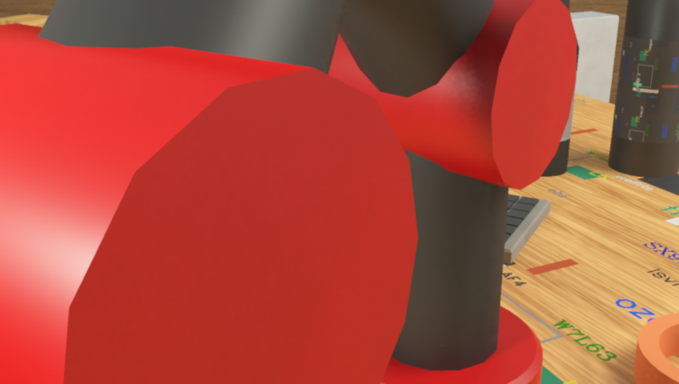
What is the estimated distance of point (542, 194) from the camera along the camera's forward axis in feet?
2.546

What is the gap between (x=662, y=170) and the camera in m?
0.817

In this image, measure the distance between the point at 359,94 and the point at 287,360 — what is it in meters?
0.055

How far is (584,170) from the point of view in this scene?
2.774 feet

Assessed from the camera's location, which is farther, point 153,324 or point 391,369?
point 391,369

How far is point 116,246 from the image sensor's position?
11.1cm

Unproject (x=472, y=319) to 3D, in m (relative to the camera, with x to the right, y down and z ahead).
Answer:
(0.074, 0.071, 0.414)

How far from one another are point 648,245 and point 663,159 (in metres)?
0.194

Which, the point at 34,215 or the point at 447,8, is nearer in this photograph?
the point at 34,215

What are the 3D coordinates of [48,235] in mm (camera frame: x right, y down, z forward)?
(-45, 7, 115)

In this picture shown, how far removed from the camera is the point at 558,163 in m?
0.825

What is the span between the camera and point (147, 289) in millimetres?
117

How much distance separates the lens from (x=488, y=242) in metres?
0.401

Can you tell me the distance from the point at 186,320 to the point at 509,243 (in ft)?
1.749

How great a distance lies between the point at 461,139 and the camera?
0.351m

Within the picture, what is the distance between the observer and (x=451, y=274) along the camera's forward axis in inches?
15.75

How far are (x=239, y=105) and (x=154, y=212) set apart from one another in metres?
0.023

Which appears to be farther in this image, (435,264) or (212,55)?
(435,264)

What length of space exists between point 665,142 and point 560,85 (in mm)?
480

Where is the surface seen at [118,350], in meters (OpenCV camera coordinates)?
(-0.034, 0.025, 0.115)

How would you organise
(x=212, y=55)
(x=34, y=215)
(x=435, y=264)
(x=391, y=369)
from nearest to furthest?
(x=34, y=215) → (x=212, y=55) → (x=435, y=264) → (x=391, y=369)

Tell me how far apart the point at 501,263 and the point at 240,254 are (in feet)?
1.009

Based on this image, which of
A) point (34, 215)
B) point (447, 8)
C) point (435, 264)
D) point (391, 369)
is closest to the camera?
point (34, 215)
